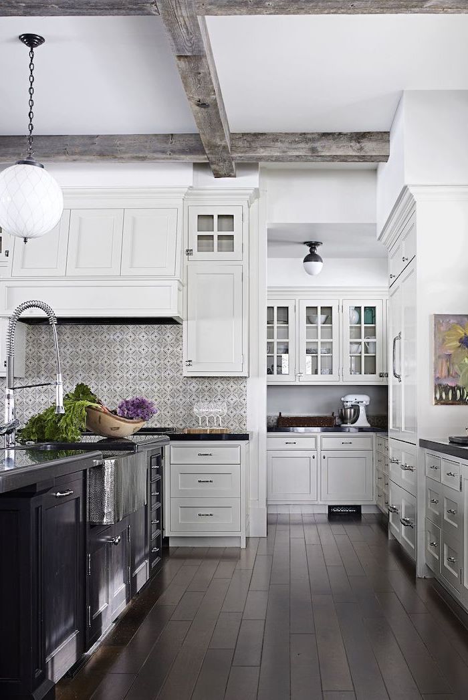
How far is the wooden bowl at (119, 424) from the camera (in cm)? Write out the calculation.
Opposite edges: (86, 408), (142, 427)
Actual size ≈ 30.4 cm
Size in pixels = √((142 − 86)² + (427 − 408)²) = 59 px
Focal length ≈ 730 px
Distance from the camera = focal length × actual size ÷ size in pixels = 730 × 30.4 ÷ 59 = 376.1 cm
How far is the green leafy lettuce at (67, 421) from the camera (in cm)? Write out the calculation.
Opposite edges: (20, 441), (91, 390)
Actual size ≈ 42.0 cm
Size in pixels = √((91 − 20)² + (441 − 390)²) = 87 px
Distance from the camera = focal length × actual size ÷ size in pixels = 730 × 42.0 ÷ 87 = 352.4 cm
